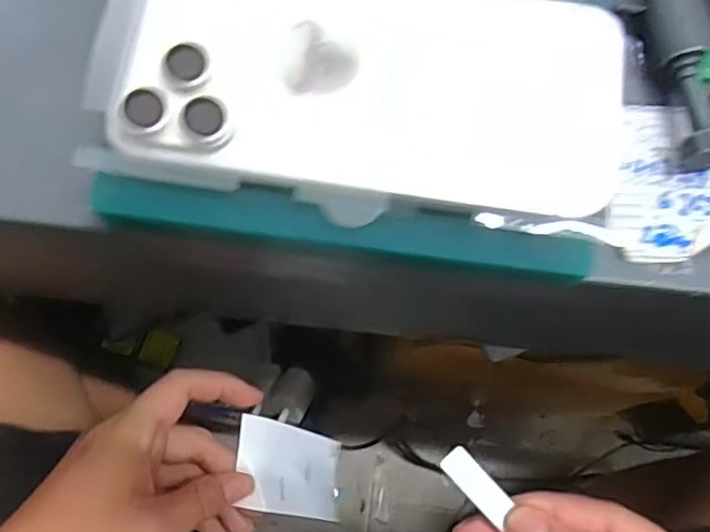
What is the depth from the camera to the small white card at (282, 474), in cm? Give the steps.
Edges: (243, 413), (337, 520)
Actual size parallel to the image plane ~ 9.2 cm
Size in pixels = sqrt((337 - 243)**2 + (520 - 413)**2) = 142 px
Focal length ~ 620 px
Depth = focal length * actual size / size in pixels = 620 * 9.2 / 142 = 40.2 cm
